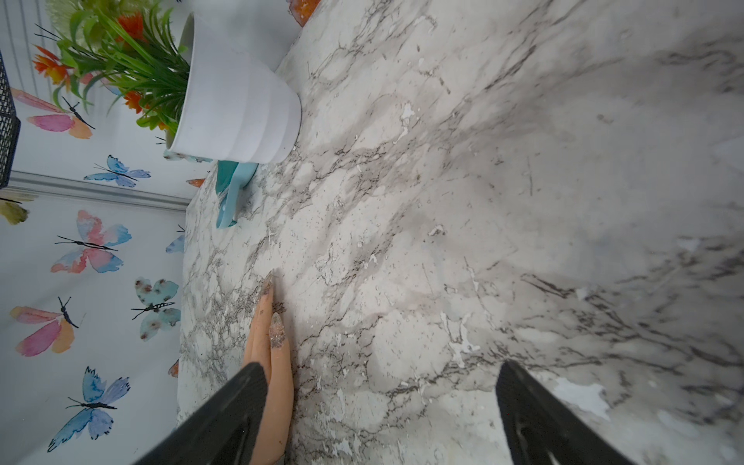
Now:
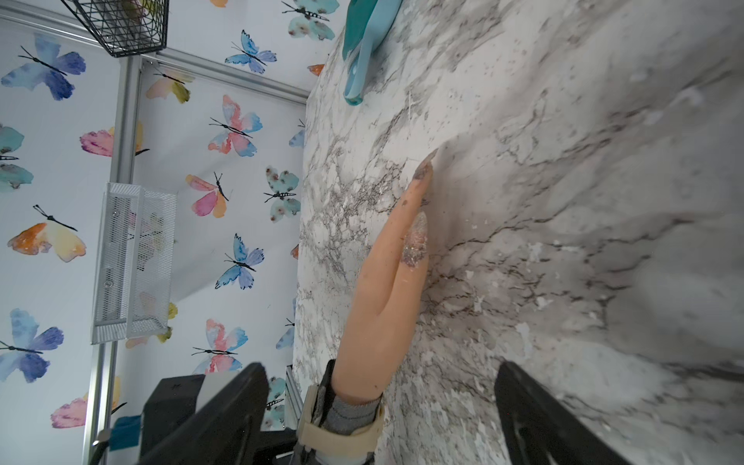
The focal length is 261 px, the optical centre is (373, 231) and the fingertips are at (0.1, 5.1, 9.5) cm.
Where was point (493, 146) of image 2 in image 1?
[315, 272]
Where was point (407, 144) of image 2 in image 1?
[270, 263]
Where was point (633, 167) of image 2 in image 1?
[364, 290]
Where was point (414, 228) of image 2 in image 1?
[273, 323]
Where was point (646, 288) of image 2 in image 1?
[376, 353]
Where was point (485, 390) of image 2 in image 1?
[328, 449]
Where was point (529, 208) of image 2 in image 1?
[333, 312]
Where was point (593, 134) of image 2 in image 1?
[350, 271]
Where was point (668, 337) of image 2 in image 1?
[385, 377]
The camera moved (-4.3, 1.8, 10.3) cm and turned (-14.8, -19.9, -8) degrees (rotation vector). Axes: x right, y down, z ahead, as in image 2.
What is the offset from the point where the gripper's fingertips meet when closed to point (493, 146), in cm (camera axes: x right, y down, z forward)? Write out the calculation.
Match in image 1: (315, 272)
Lens distortion: small
With the camera's turn undone = (315, 272) rotated by (14.8, 19.9, 8) degrees = (407, 202)
Disparity in x = 407 − 493 = -86 px
Pixels from centre = 407 − 373 = 34 px
Depth = (focal length × move right − pixels from centre × move ahead) ÷ disparity = (261 × (-4.3) − 34 × 10.3) ÷ (-86) = (-1122.3 − 350.2) ÷ (-86) = -1472.5 ÷ (-86) = 17.1 cm
Right of the camera ≈ 7.9 cm
Down from the camera ≈ -5.2 cm
From the fingertips = (right, down, depth) − fingertips = (7.9, -5.2, 17.1) − (0.1, 5.1, 9.5) = (7.8, -10.3, 7.6) cm
Between the fingers? no
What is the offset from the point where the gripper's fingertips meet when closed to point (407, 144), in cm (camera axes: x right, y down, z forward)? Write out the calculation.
Match in image 1: (270, 263)
Lens distortion: small, but non-square pixels can throw off triangulation
Estimated depth ≈ 26.3 cm
Right of the camera ≈ 3.4 cm
Down from the camera ≈ -8.2 cm
From the fingertips = (right, down, depth) − fingertips = (3.4, -8.2, 26.3) − (0.1, 5.1, 9.5) = (3.3, -13.3, 16.8) cm
Between the fingers? no
